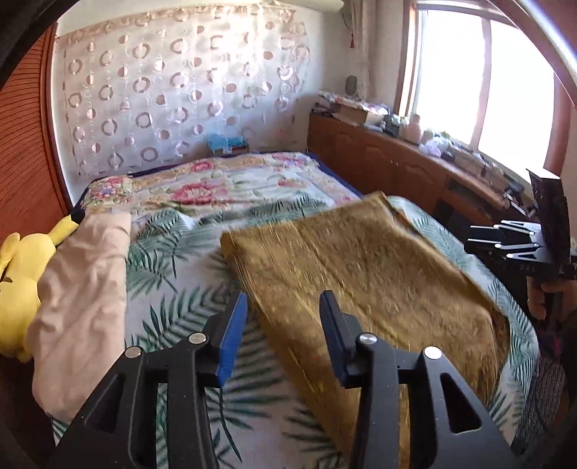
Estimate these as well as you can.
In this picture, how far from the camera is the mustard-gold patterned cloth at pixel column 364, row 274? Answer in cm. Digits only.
24.4
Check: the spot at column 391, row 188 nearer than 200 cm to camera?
Yes
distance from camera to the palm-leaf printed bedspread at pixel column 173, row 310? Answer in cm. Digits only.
20.1
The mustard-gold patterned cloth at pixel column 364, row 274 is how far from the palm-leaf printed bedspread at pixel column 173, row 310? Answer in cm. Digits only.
21.4
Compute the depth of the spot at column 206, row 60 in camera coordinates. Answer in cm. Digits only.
126.5
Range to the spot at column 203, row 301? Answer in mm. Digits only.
216
